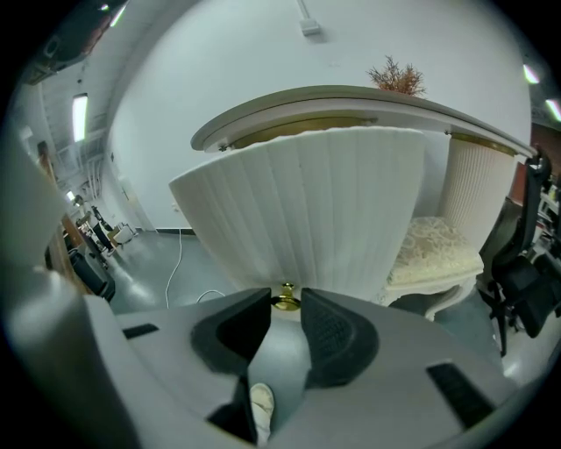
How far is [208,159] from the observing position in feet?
2.846

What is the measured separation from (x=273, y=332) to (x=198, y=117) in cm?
143.9

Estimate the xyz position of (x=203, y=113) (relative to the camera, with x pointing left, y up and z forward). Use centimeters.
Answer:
(55.6, 76.3, 67.8)

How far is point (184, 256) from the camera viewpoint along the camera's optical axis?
3.630 feet

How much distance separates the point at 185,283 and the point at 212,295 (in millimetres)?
316

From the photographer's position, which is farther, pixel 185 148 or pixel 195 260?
pixel 195 260

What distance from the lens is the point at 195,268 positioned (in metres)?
0.965

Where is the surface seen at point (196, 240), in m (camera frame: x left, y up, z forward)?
(0.957, -0.194, 1.297)

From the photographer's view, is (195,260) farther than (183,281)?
Yes

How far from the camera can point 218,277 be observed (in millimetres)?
873

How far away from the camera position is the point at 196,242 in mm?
1274

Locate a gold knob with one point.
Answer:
(286, 301)

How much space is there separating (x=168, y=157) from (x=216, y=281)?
1.211 m

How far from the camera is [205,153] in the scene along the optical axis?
0.844 metres

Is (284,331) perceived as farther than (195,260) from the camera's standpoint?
No

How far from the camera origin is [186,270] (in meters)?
0.959

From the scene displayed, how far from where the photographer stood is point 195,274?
913 mm

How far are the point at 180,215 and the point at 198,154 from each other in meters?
0.859
